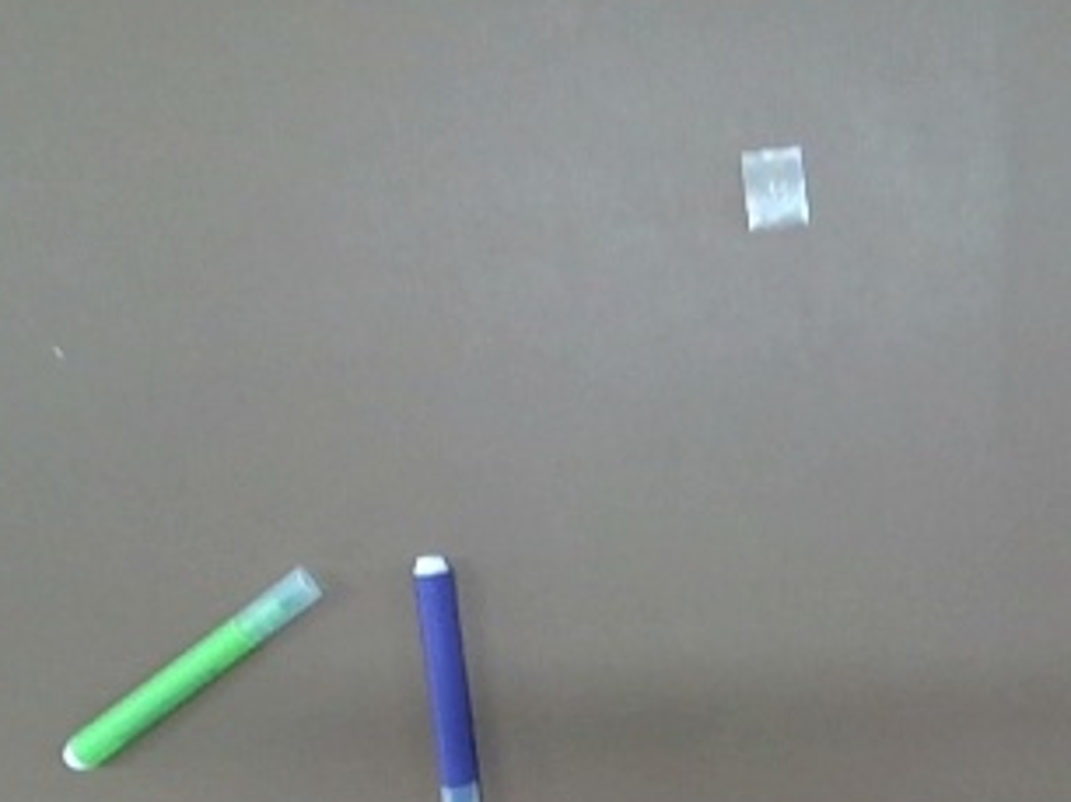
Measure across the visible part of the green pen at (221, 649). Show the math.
True size ≈ 13.3 cm
Edges: (67, 765), (313, 580)
Size in pixels = √((313 - 67)² + (765 - 580)²) = 308 px
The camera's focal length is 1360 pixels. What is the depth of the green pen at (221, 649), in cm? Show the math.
Distance from the camera = focal length × true size / size in pixels = 1360 × 13.3 / 308 = 58.7 cm
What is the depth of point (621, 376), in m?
0.555
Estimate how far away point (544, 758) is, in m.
0.578
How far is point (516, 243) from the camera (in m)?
0.549
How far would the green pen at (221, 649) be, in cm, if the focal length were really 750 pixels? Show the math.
Distance from the camera = focal length × true size / size in pixels = 750 × 13.3 / 308 = 32.4 cm
